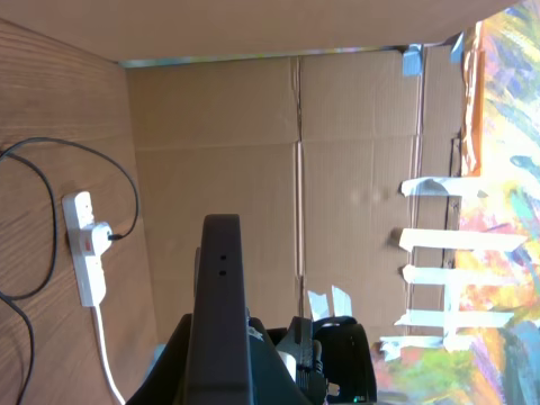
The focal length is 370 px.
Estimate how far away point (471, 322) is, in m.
1.047
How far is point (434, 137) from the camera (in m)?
0.924
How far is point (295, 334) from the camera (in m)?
0.283
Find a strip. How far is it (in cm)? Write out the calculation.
Position in the image: (426, 237)
Opposite edges: (399, 240), (525, 240)
Size in pixels = 525 - 399 = 126 px
Physical size ≈ 33.5 cm
Depth = focal length × physical size / size in pixels = 370 × 33.5 / 126 = 98.4 cm
